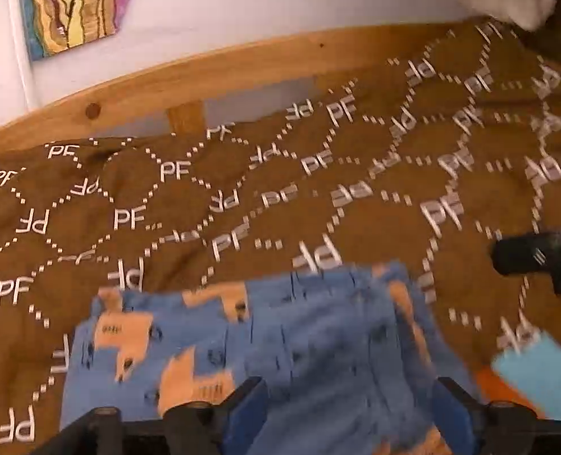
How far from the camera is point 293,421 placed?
194 millimetres

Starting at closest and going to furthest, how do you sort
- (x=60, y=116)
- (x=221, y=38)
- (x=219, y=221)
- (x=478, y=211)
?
(x=478, y=211) < (x=219, y=221) < (x=60, y=116) < (x=221, y=38)

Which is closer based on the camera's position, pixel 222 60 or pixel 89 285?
pixel 89 285

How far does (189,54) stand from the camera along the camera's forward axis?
1.778ft

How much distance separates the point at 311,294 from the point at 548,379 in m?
0.151

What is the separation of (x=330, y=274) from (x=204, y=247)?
12.3 cm

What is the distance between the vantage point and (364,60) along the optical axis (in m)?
0.528

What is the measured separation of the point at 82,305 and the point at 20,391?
81 millimetres

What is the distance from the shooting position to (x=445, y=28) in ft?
1.763

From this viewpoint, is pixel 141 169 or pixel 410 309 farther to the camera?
pixel 141 169

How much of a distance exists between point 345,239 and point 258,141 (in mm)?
225

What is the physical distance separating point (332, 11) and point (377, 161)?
0.993 ft

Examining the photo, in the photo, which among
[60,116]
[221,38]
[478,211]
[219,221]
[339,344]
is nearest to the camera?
[339,344]

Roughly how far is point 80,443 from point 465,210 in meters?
0.298

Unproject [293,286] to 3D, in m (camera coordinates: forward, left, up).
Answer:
(0.268, -0.008, -0.037)

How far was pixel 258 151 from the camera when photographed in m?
0.476

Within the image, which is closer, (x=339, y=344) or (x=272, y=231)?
(x=339, y=344)

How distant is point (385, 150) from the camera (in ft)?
1.373

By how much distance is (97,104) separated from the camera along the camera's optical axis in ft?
1.542

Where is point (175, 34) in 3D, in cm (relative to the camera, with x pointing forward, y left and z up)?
(52.6, 14.9, 26.2)

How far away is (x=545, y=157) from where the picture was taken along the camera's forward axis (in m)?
0.306

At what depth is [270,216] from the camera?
1.120 feet

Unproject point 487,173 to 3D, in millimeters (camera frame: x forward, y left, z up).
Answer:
(329, -171, 50)
